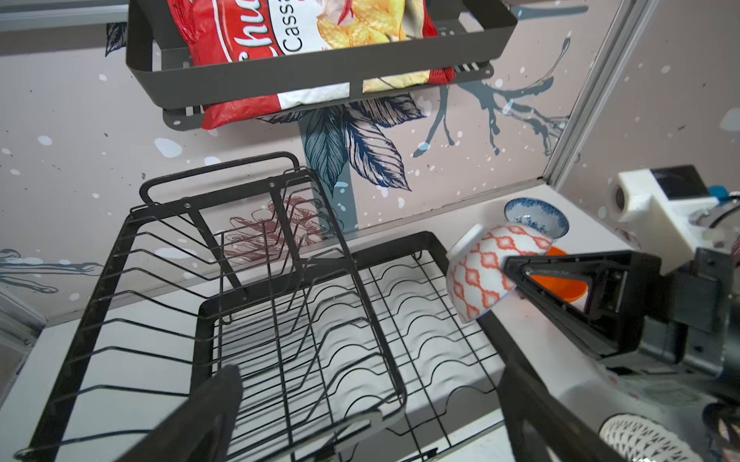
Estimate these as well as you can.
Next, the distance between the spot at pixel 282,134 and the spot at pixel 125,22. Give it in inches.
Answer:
9 in
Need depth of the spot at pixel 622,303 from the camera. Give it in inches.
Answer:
7 in
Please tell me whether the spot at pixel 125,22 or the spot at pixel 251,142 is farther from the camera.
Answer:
the spot at pixel 251,142
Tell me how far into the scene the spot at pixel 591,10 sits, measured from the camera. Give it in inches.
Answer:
19 in
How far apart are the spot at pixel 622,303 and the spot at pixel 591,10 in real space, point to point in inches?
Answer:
24 in
